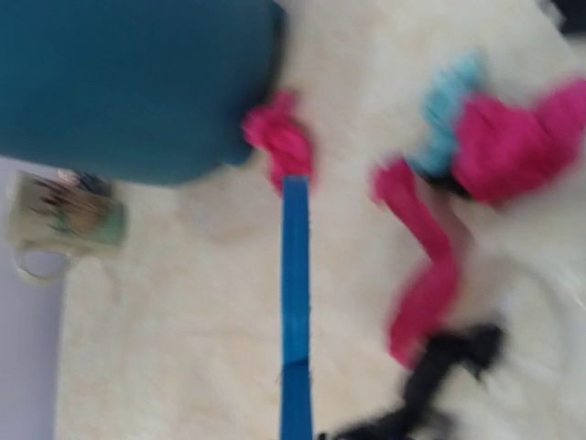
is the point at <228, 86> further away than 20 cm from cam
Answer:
Yes.
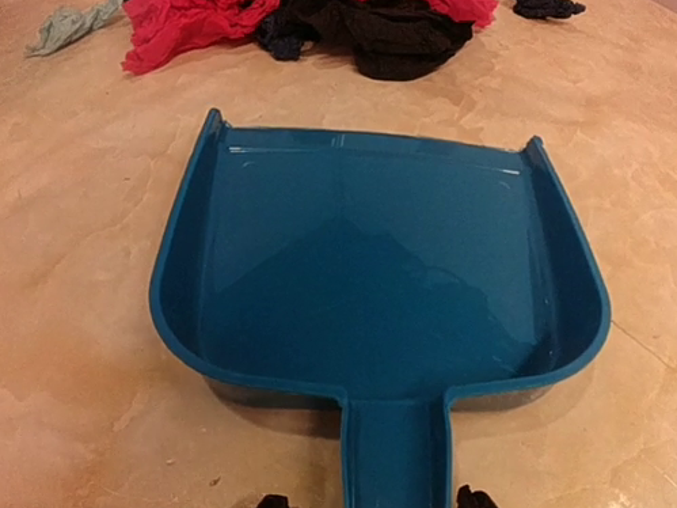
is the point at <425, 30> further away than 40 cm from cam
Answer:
No.
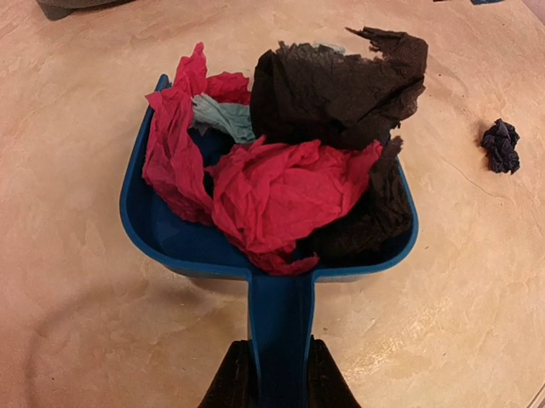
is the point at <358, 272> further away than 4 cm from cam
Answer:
Yes.
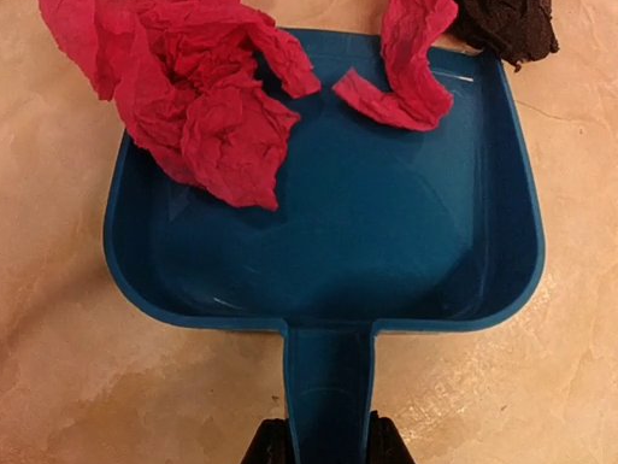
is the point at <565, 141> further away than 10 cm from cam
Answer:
Yes.
